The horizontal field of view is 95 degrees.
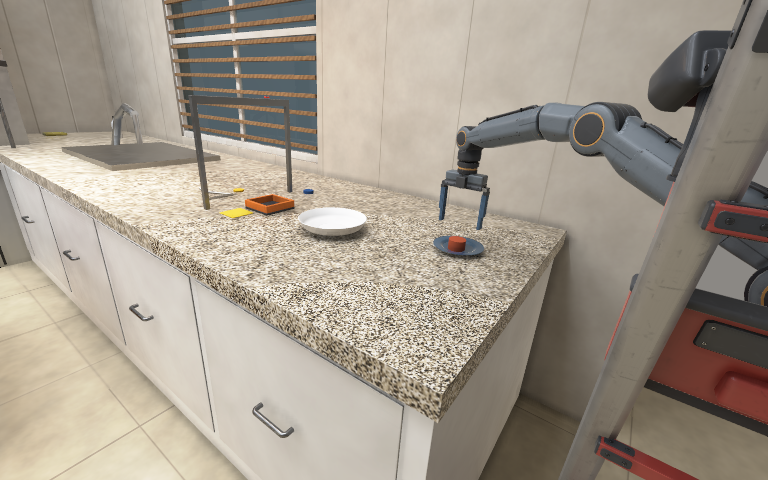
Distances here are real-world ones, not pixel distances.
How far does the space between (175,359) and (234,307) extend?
68.5 centimetres

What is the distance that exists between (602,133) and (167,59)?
11.577ft

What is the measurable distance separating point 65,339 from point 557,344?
2.727m

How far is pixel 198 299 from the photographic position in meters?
1.184

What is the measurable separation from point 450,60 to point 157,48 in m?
2.826

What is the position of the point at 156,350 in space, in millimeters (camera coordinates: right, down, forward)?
(-1035, 503, 1603)

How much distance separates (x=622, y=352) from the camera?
49.8cm

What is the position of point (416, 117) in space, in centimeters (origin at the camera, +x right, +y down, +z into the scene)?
(16.6, -62.6, 180.1)

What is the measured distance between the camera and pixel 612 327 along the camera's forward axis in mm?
1524

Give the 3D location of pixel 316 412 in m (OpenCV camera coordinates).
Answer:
(-0.179, 0.458, 0.935)

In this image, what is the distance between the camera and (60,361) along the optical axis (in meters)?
1.903

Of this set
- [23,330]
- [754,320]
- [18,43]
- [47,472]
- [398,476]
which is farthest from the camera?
[18,43]

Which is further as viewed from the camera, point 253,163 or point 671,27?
point 253,163

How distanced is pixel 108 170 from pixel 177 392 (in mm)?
1398

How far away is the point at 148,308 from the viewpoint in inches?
59.50

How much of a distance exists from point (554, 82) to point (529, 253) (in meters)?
0.712

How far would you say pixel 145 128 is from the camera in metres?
3.611

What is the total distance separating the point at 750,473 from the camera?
1.524 metres

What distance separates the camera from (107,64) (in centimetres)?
372.9

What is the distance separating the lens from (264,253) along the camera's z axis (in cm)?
113.1

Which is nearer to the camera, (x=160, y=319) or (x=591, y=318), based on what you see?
(x=160, y=319)

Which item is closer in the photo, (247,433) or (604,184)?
(247,433)

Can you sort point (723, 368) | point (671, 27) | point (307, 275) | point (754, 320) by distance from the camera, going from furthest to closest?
point (671, 27) → point (307, 275) → point (723, 368) → point (754, 320)
